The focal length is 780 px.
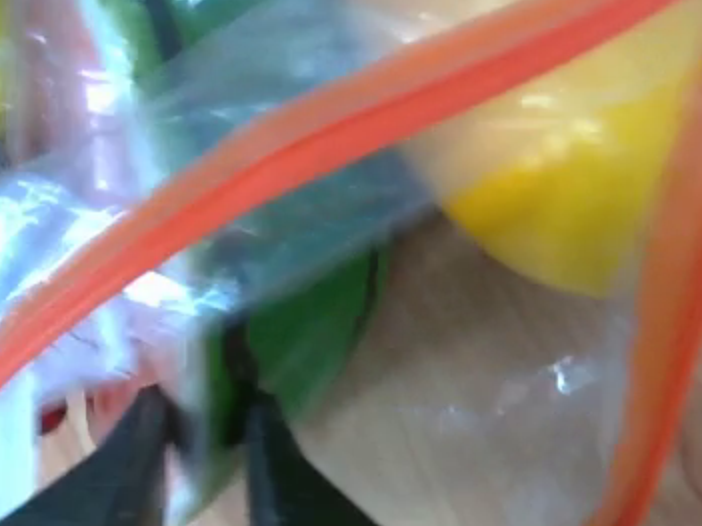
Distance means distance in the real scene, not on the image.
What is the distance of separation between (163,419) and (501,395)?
8.4cm

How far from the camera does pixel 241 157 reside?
10.8cm

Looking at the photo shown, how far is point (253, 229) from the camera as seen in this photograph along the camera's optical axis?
0.379 feet

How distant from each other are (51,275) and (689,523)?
130 millimetres

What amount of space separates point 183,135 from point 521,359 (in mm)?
97

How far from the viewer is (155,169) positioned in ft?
0.365

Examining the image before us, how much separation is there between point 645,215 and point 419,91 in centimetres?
4.5

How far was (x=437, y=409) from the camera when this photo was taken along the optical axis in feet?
0.619

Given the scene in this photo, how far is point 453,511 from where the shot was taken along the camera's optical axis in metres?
0.187

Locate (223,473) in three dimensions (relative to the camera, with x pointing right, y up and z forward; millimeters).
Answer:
(-24, -39, 141)

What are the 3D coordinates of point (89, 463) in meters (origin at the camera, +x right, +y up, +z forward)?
(-0.036, -0.027, 0.101)

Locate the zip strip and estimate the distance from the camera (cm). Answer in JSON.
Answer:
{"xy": [199, 205], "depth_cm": 10.6}

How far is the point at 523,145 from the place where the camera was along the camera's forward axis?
123 mm

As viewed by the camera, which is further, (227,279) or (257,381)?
(257,381)

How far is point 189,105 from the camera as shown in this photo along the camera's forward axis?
0.115 metres

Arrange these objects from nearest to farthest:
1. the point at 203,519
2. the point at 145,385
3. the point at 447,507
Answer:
the point at 145,385
the point at 447,507
the point at 203,519

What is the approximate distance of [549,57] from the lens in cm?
11.6

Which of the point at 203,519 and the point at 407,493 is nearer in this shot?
the point at 407,493
